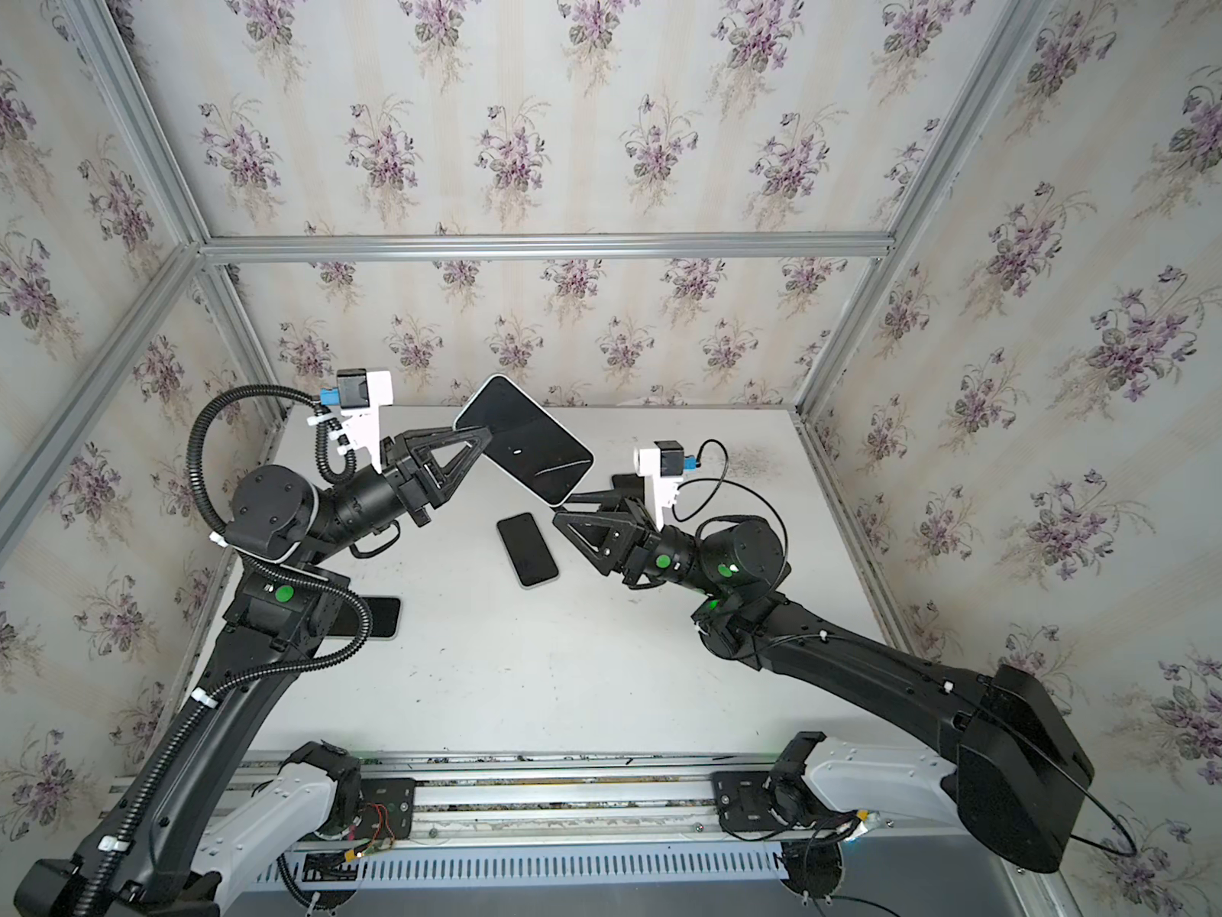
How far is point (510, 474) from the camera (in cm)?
56.2
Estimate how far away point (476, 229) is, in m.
1.016
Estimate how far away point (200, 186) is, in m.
0.953
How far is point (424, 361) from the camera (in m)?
1.201
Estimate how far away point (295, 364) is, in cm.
119.6
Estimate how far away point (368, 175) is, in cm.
94.3
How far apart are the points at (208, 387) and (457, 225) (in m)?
0.543
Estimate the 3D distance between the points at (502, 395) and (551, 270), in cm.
62.7
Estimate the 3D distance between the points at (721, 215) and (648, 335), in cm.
26.7
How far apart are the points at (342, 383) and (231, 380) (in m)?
0.763
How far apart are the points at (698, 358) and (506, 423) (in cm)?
80.4
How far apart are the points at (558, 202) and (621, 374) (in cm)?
40.0
